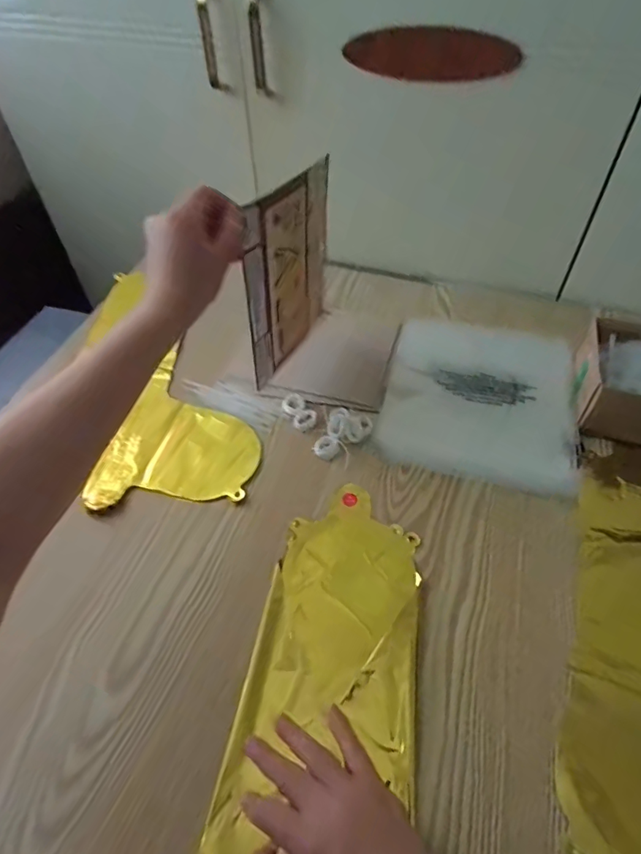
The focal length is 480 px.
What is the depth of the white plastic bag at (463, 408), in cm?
56.3
